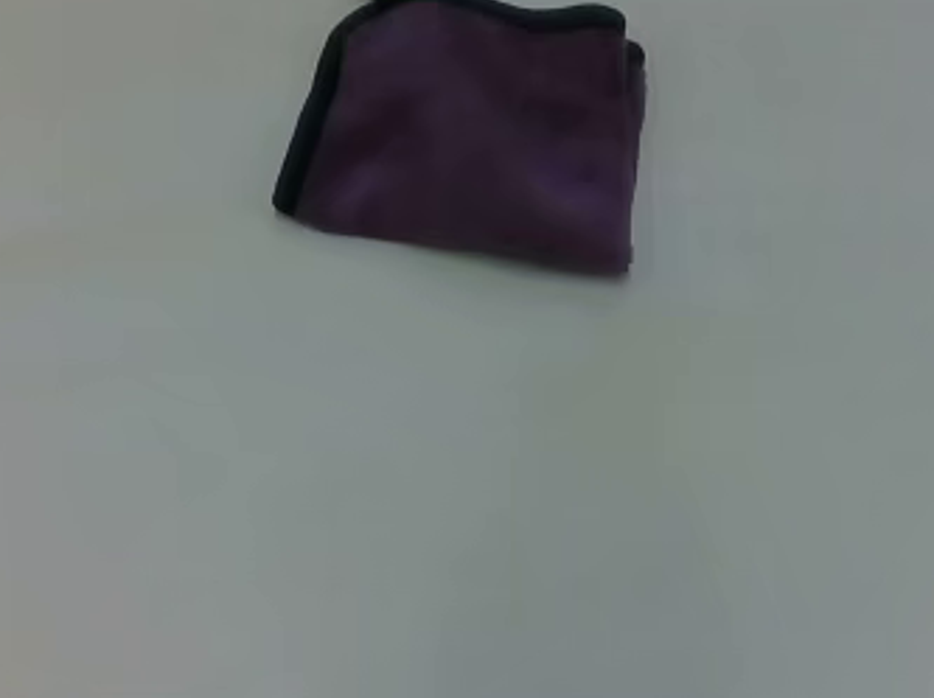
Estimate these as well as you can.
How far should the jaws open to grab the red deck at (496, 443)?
No red deck in view
